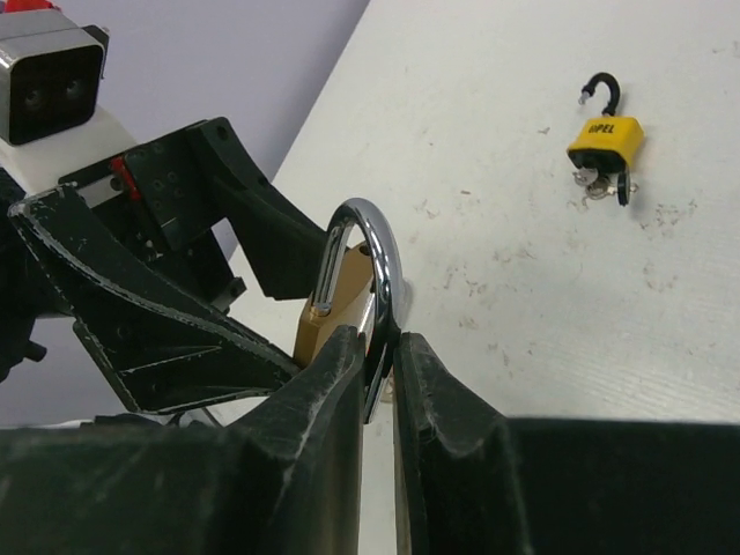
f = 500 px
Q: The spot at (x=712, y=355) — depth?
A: 294 millimetres
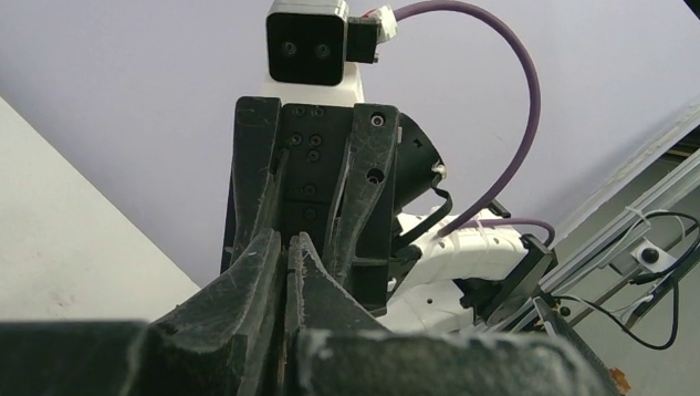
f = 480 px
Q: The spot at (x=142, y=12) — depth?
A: 755 millimetres
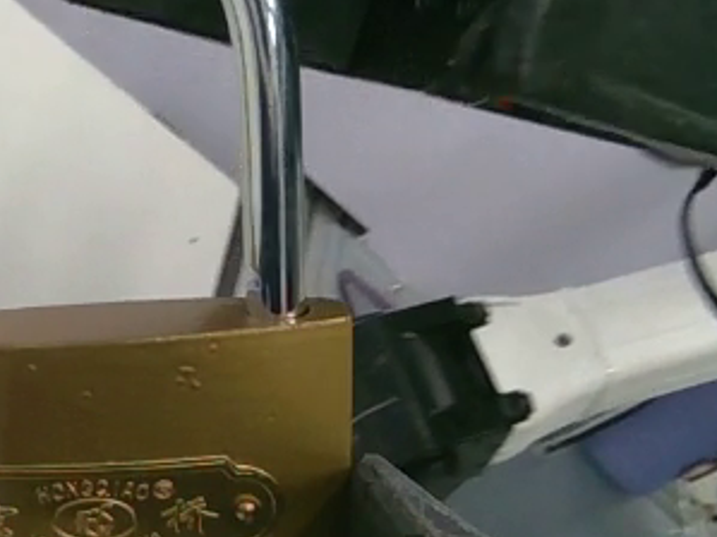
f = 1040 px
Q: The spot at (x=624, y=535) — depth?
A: 863 millimetres
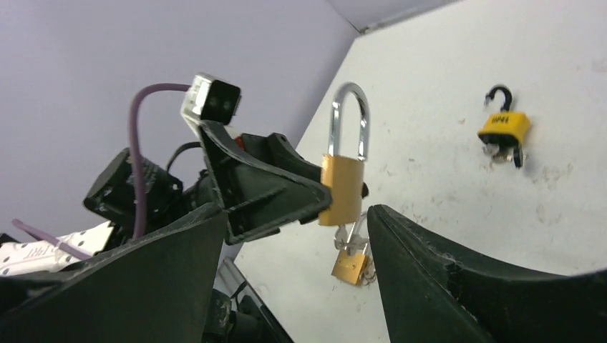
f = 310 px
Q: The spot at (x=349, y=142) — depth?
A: 660 millimetres
